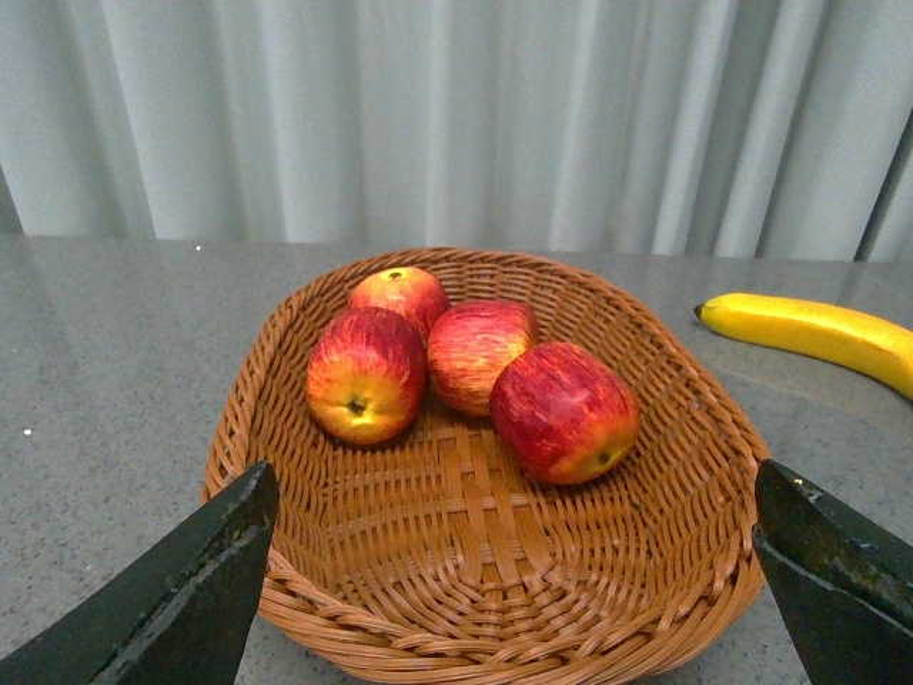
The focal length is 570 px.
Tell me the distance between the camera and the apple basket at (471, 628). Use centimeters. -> 22.3
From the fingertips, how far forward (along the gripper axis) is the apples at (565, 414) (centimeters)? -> 13.6
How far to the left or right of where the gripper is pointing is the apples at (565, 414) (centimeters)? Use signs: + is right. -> 4.2
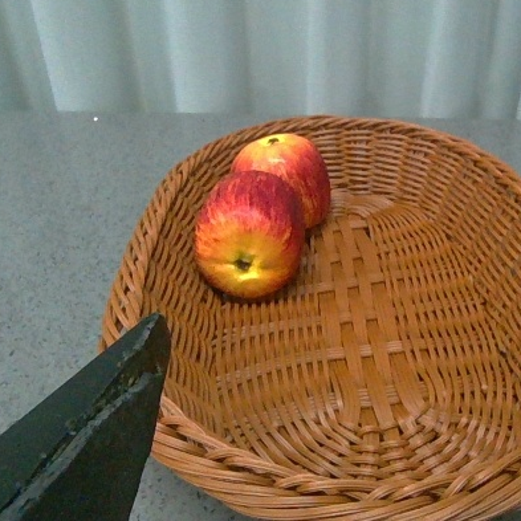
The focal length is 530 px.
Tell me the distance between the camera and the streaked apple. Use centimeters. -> 29.3
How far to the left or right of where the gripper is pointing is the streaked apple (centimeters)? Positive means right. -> -5.5
